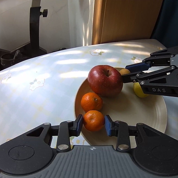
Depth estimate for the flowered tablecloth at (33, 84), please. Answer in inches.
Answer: Approx. 8.9 inches
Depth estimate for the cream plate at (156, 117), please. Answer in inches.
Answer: Approx. 7.5 inches
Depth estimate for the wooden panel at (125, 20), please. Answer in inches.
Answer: Approx. 12.3 inches
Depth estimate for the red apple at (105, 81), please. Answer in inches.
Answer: Approx. 6.7 inches
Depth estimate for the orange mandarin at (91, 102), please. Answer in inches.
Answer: Approx. 6.8 inches
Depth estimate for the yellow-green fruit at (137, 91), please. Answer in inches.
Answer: Approx. 8.1 inches
